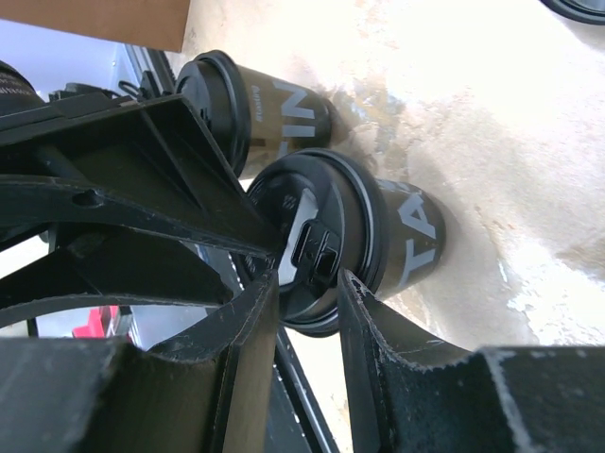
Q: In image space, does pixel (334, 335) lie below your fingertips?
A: yes
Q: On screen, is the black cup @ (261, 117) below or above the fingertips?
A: above
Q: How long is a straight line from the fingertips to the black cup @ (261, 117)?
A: ~13.0 centimetres
